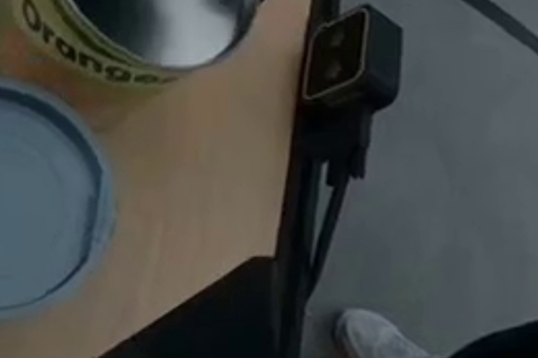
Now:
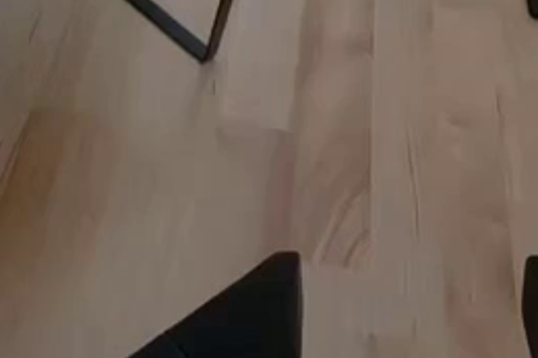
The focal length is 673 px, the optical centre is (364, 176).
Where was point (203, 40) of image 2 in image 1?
out of view
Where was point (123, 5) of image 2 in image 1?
out of view
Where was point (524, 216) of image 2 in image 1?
out of view
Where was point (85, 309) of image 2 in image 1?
out of view
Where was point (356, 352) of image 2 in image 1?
out of view
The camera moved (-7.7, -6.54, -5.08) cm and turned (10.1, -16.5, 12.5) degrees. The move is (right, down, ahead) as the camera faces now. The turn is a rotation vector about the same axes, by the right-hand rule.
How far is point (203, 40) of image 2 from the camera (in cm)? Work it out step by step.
Same point in image 1: out of view, so can't triangulate
Depth by eye ≈ 40.2 cm
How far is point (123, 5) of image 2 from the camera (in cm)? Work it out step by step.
Same point in image 1: out of view, so can't triangulate
Depth by eye ≈ 39.3 cm
